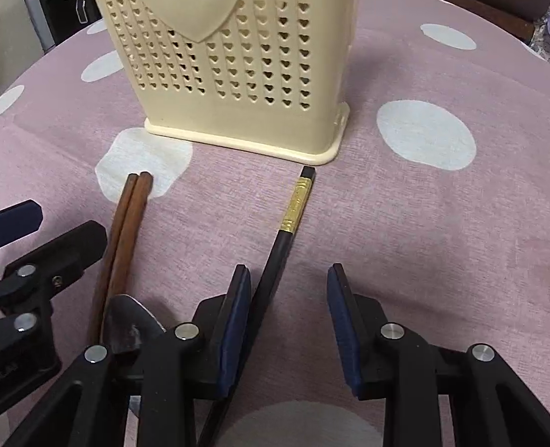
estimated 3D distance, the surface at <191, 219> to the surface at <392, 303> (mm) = 104
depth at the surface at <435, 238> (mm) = 138
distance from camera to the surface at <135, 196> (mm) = 158
